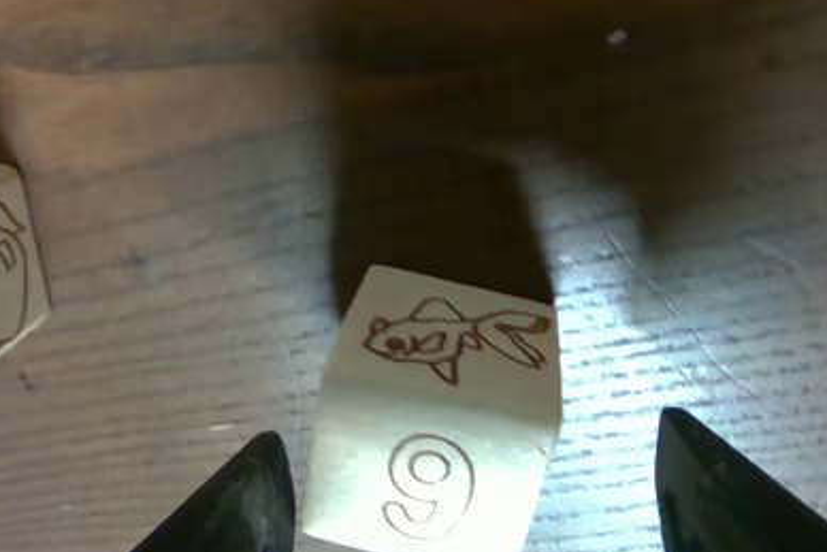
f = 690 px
Could you work out the full three-part move from my fingertips to the block at x=440, y=418? No need to be exact. Answer: left by 0.00 m / up by 0.01 m / forward by 0.00 m
